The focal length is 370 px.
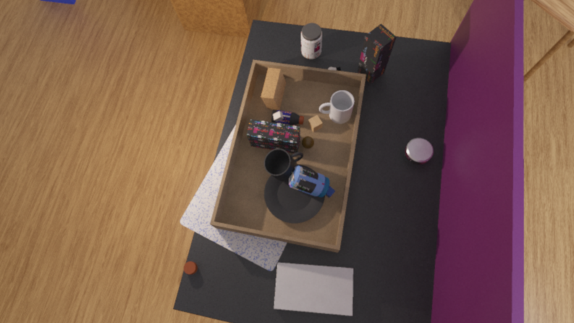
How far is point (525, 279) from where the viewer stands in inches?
68.57

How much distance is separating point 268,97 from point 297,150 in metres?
0.201

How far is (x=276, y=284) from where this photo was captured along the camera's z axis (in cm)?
109.9

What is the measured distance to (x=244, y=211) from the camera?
1.204 m

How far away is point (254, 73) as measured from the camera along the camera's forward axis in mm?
1321

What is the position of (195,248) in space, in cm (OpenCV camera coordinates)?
(-29.5, 28.2, 117.6)

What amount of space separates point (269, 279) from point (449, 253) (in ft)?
1.724

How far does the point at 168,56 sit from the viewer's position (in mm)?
2291

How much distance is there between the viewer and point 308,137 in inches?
48.70

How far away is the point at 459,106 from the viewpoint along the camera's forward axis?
1153 mm

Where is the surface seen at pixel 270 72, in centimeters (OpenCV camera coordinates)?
(-5.6, -29.9, 123.1)

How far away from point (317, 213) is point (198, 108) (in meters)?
1.252

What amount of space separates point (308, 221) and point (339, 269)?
0.176 meters

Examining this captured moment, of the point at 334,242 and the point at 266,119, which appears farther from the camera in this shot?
the point at 266,119

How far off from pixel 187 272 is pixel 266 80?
0.665 metres

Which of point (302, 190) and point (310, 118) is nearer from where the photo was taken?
point (302, 190)

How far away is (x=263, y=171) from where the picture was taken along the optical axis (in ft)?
4.091

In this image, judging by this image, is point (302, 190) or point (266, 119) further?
point (266, 119)

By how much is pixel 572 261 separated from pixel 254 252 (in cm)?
158.0

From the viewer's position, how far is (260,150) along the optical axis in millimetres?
1273

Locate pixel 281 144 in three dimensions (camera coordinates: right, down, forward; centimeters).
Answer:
(-1.7, -5.6, 120.2)
